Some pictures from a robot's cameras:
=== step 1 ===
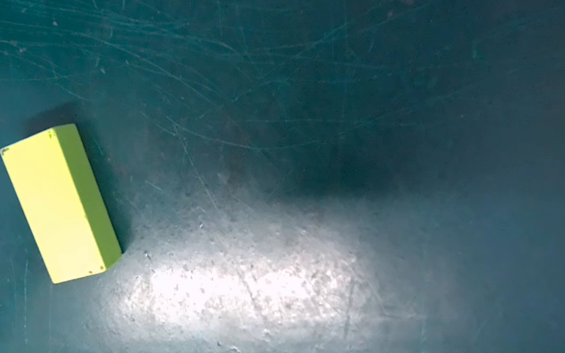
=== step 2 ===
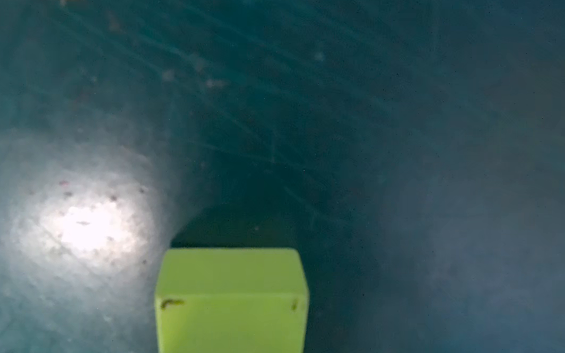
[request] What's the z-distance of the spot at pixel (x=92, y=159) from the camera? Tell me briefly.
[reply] Its depth is about 0.069 m.
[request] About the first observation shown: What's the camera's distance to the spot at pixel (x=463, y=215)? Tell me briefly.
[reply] It's about 0.142 m away.
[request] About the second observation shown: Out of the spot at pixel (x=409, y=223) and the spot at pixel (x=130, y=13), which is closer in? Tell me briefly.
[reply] That's the spot at pixel (x=130, y=13).
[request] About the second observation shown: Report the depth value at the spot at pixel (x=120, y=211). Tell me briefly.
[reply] 0.074 m, roughly.
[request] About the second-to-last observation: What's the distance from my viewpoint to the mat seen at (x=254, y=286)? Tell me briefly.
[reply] About 0.154 m.
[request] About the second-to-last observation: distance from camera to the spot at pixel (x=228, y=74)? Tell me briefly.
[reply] The spot at pixel (x=228, y=74) sits about 0.136 m away.
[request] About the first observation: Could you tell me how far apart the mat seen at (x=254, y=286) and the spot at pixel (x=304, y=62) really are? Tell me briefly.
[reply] 0.087 m or so.
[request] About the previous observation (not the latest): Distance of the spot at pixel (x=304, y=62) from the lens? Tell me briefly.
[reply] 0.134 m or so.
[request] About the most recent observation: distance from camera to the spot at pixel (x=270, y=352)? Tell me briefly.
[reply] Around 0.073 m.
